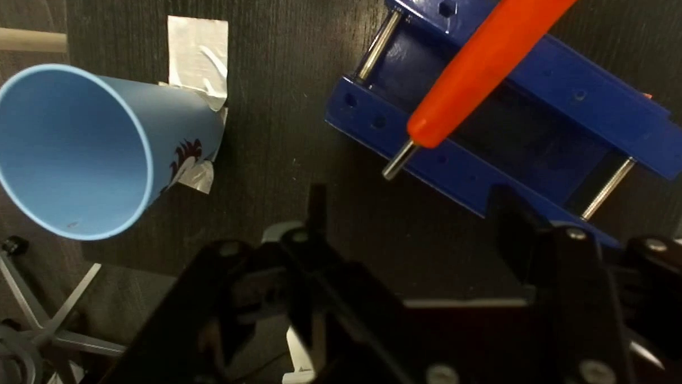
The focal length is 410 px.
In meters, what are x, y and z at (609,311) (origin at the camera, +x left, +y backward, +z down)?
(-0.054, -0.083, 0.024)

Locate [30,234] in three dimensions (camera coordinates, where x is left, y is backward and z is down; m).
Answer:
(1.200, -1.603, 0.163)

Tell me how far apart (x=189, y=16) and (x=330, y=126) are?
0.137m

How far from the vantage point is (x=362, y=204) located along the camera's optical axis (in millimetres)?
347

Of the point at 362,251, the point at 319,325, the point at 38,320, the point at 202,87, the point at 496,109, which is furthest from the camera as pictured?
the point at 38,320

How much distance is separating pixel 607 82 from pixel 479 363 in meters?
0.212

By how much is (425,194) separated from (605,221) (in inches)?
5.60

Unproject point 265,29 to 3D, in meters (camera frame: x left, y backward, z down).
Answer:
(0.058, -0.315, -0.123)

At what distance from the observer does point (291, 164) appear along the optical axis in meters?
0.345

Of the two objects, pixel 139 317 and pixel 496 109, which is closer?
pixel 496 109

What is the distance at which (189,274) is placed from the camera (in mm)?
102

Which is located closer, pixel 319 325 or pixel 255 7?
pixel 319 325

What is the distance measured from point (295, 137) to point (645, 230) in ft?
0.940

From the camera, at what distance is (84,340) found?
1578 millimetres

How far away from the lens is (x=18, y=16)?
52.81 inches

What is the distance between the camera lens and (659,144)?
0.231 metres

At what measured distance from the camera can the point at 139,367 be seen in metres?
0.075

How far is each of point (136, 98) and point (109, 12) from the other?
16.0 cm

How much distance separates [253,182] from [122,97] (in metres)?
0.159

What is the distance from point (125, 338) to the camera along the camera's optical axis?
5.618 ft

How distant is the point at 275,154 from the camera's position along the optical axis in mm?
343

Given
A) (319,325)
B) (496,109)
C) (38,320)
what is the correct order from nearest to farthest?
(319,325) → (496,109) → (38,320)

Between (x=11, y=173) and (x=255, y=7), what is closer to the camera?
(x=11, y=173)
